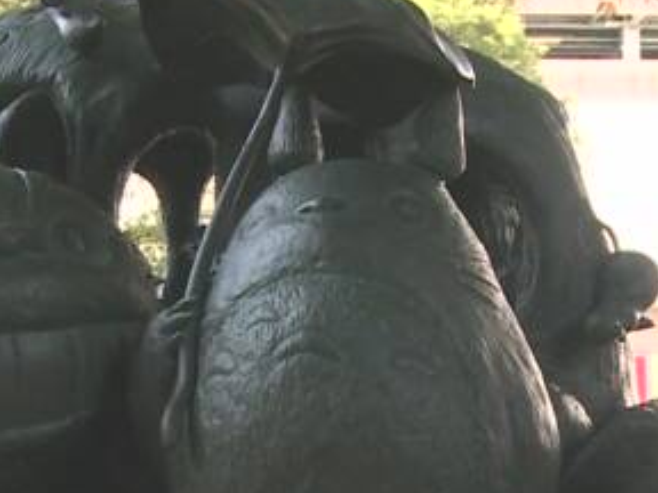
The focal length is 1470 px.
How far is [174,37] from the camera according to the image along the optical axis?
1.91 metres

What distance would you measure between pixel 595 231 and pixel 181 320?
0.82m

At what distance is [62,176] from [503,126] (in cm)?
67

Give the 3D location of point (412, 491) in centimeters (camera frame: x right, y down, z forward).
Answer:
(9, 26, 156)

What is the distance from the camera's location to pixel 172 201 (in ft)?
8.02

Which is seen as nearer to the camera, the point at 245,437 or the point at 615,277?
the point at 245,437

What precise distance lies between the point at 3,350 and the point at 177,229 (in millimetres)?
799

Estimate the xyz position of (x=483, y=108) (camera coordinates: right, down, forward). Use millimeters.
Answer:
(232, -208, 2263)

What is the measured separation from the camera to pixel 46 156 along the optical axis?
2202mm

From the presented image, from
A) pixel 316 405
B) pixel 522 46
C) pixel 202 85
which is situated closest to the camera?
pixel 316 405

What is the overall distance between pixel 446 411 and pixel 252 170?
447 mm

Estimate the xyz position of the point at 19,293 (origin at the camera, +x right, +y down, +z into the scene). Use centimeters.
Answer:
(-36, 5, 169)

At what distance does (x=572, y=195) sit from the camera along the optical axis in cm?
226

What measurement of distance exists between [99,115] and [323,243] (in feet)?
2.03

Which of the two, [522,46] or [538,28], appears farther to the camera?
[538,28]

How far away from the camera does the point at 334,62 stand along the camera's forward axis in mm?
1791

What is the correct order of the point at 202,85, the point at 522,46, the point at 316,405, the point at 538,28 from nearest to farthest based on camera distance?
the point at 316,405
the point at 202,85
the point at 522,46
the point at 538,28

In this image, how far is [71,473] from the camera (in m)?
1.76

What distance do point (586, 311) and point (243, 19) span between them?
0.73 metres

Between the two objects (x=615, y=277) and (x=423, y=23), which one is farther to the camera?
(x=615, y=277)

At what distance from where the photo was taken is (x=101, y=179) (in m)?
2.15

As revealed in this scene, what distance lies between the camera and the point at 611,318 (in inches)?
86.9

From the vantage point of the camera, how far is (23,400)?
167 cm
